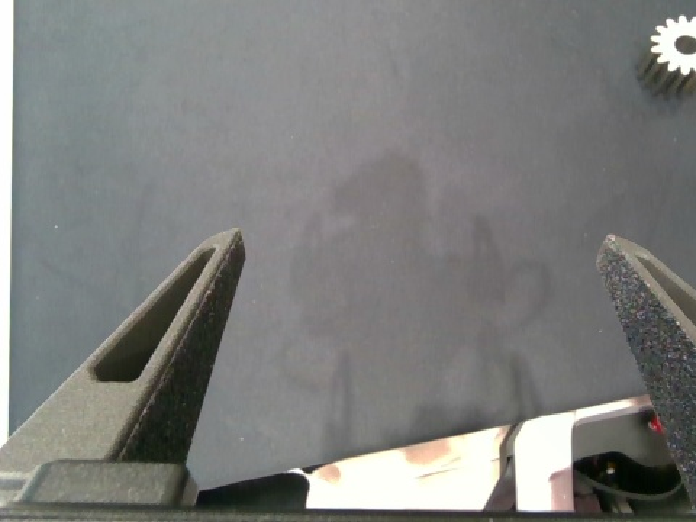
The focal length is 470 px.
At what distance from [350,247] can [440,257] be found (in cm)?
5.8

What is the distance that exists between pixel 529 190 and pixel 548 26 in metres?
0.124

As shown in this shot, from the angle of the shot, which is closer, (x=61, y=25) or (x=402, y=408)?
(x=402, y=408)

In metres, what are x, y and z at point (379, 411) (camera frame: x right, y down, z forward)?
(0.019, 0.089, 0.279)

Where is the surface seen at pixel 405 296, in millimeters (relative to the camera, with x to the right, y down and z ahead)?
(36, 22, 292)

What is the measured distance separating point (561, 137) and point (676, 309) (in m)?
0.241

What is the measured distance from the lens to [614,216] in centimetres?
28.1

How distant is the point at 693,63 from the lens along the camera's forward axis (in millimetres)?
268

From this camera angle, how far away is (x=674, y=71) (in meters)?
0.274

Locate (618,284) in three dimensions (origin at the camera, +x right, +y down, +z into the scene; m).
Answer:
(0.067, 0.006, 0.111)

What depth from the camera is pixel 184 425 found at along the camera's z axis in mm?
89

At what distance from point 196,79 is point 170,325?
0.311 meters

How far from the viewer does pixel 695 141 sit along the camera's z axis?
0.925 feet

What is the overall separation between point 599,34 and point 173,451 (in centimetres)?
35.8

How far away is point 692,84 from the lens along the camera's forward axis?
28.4 cm

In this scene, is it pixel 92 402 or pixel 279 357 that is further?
pixel 279 357

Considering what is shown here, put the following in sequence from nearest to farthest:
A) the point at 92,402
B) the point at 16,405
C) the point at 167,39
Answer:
the point at 92,402 → the point at 16,405 → the point at 167,39

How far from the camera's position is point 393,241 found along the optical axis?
30.2 centimetres

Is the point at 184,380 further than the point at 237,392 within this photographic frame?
No

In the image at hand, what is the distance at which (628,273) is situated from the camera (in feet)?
0.344

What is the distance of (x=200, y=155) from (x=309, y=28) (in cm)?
12.5

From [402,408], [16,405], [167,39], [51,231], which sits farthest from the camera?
[167,39]

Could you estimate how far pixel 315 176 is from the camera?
32.2cm
